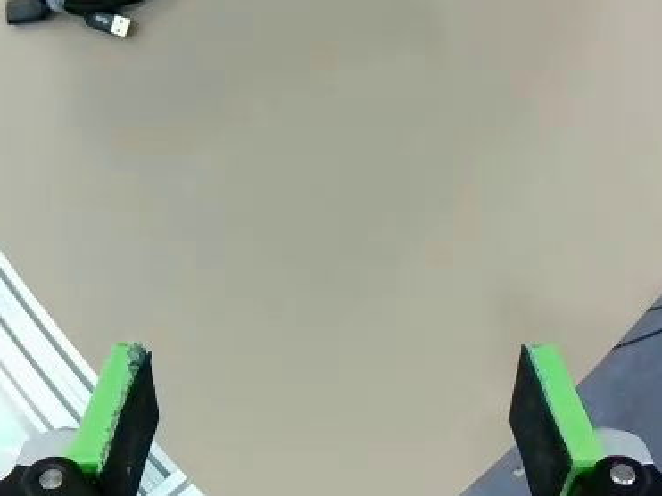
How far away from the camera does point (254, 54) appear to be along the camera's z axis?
39.2 centimetres

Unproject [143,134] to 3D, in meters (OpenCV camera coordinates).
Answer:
(-0.119, -0.071, 0.394)

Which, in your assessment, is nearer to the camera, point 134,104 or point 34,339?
point 134,104

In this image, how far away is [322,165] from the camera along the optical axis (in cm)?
38.8

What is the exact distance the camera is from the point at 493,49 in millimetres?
384

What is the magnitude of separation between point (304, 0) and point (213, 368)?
239 millimetres

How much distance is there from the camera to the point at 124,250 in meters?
0.393

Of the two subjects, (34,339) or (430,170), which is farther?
(34,339)

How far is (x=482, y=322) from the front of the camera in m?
0.381

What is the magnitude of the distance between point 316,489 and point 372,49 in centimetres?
27.7

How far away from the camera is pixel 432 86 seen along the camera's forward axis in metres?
0.385

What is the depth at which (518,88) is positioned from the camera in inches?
15.07

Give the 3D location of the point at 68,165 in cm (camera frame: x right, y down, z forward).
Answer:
(-17.2, -5.3, 39.7)

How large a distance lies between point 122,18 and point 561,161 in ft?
0.972

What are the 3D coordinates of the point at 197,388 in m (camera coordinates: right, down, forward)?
(-0.082, 0.088, 0.388)

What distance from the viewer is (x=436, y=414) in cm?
38.1

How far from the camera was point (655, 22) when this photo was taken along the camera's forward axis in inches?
14.91

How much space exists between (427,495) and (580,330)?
0.455 feet

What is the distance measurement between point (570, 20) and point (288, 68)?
0.187 metres

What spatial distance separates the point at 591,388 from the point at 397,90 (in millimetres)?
1016
